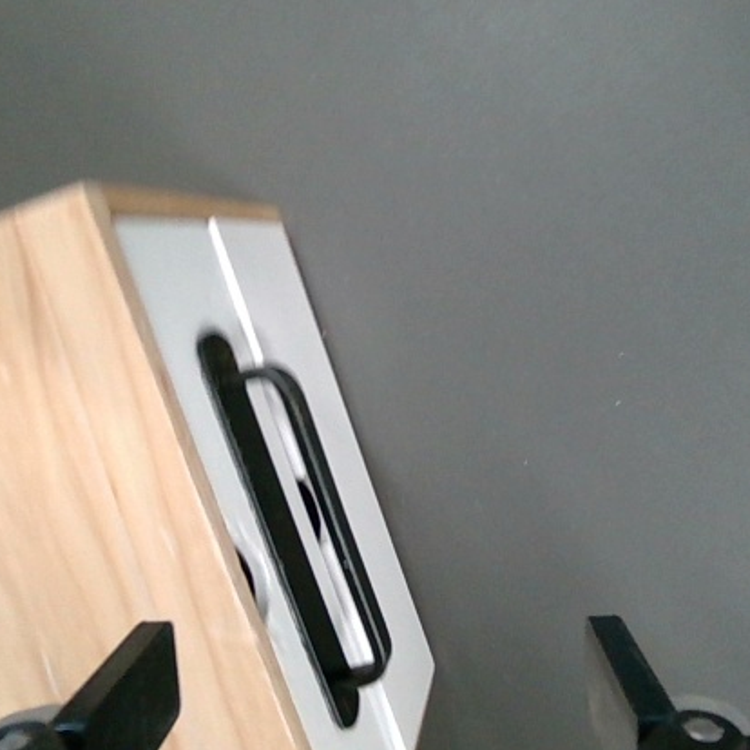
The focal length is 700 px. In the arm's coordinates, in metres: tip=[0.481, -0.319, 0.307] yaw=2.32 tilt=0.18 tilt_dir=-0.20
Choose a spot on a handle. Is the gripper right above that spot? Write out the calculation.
Handle: pixel (328, 488)
Going straight down, the gripper lands at: (481, 402)
Gap right in the image: about -0.059 m
Gap up in the image: about -0.011 m
Image right, in the arm's axes = (cos(yaw), sin(yaw)) = (cos(2.32), sin(2.32)) = (-0.681, 0.732)
Image up, in the arm's axes = (-sin(yaw), cos(yaw)) = (-0.732, -0.681)
Move = gap right * image right + gap up * image up = -0.059 * (-0.681, 0.732) + (-0.011) * (-0.732, -0.681) = (0.048, -0.036) m
Target = tip + move = (0.481, -0.319) + (0.048, -0.036) = (0.529, -0.355) m
Distance to move = sqrt(0.048^2 + (-0.036)^2) = 0.060 m
Lined up (within 0.02 m)? 0.060 >= 0.02, so no
